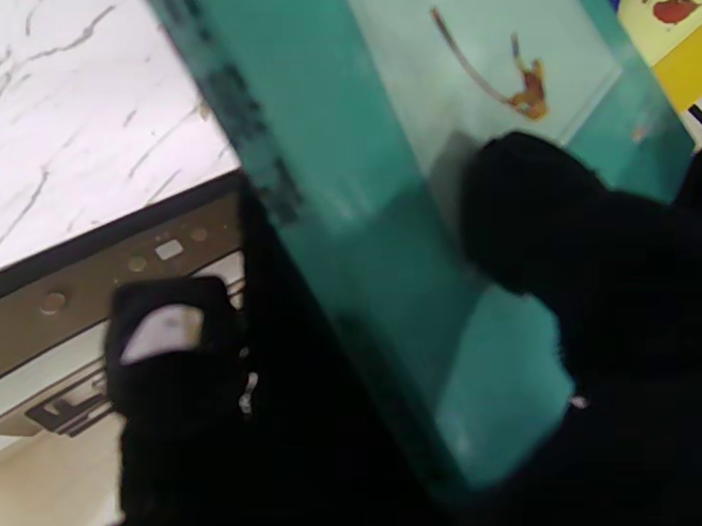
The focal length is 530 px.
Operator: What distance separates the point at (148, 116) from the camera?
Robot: Roughly 345 millimetres.
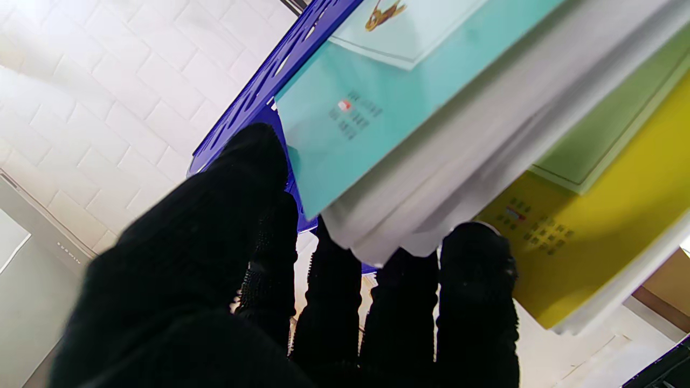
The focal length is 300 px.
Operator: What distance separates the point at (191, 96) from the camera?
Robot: Roughly 508 millimetres.
